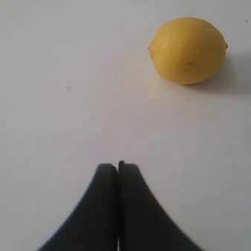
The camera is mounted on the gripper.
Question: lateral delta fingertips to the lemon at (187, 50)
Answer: right 5.7 centimeters

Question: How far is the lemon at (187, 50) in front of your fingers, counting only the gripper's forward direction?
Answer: roughly 17.4 centimeters

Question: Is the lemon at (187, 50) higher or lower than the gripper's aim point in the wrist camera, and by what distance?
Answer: up 0.4 centimeters

